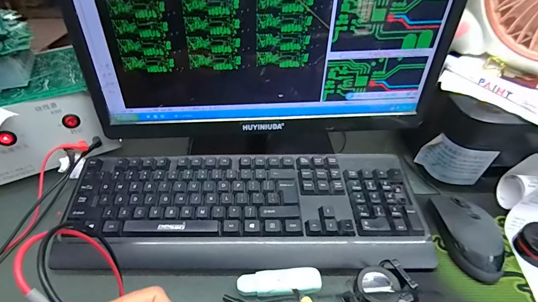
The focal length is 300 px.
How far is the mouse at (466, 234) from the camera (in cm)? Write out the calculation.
Opposite edges: (453, 196), (492, 284)
True size ≈ 11.2 cm
Size in pixels = √((492 - 453)² + (284 - 196)²) = 96 px
Depth = focal length × true size / size in pixels = 300 × 11.2 / 96 = 35.0 cm
